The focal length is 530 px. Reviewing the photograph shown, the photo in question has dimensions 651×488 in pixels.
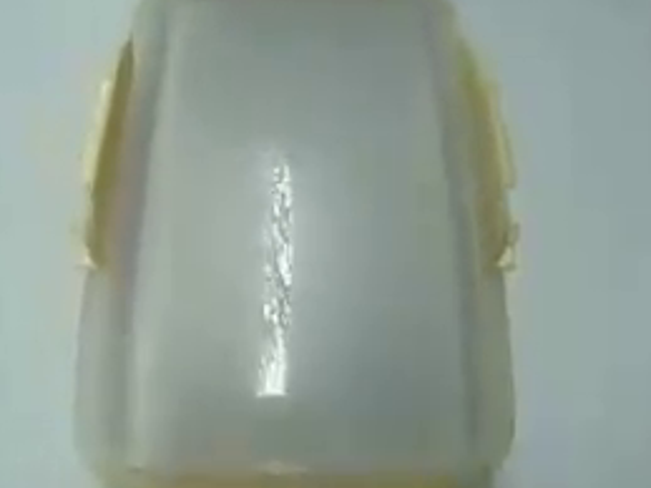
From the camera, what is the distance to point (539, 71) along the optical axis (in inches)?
6.89

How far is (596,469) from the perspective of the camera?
0.127m

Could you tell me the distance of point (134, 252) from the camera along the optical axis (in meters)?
0.136

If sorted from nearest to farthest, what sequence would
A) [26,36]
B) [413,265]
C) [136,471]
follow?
[136,471], [413,265], [26,36]

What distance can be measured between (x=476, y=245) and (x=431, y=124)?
3.9cm

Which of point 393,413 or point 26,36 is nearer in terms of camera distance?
point 393,413

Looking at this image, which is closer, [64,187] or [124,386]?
[124,386]

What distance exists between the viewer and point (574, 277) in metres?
0.147

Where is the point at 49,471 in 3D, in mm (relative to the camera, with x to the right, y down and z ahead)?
(-74, 60, 119)

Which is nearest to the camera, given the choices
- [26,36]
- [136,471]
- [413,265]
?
[136,471]

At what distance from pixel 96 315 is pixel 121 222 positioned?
26mm

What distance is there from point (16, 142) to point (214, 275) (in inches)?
3.42

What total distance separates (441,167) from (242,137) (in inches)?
2.23

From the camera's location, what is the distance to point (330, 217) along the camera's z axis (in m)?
0.139

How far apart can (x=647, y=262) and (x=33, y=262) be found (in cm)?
19.0

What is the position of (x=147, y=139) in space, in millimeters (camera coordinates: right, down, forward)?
(-52, -31, 147)

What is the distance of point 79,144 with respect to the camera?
154 millimetres

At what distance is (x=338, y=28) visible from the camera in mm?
168

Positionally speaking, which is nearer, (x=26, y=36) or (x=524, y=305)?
(x=524, y=305)

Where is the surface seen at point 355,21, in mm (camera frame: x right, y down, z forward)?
(10, -75, 169)

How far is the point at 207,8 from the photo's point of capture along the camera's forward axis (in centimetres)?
16.5

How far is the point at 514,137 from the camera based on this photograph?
6.43 inches

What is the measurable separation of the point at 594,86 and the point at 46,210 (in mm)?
193
